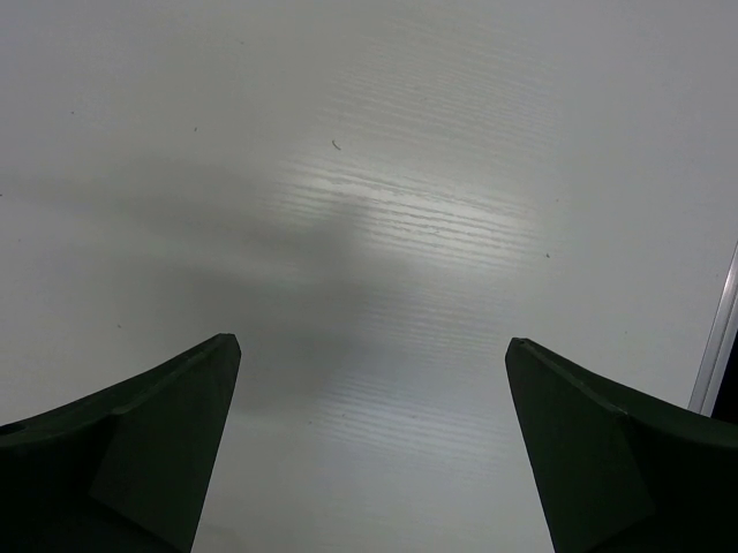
### Do you think the spot at pixel <560, 452> or the spot at pixel <649, 107> is closer to the camera?
The spot at pixel <560, 452>.

### Give me the range from the camera to the spot at pixel <114, 129>. A rough figure will do.
236mm.

### Distance from the spot at pixel <91, 322> to the spot at pixel <562, 148>? A rough figure will do.
281mm.

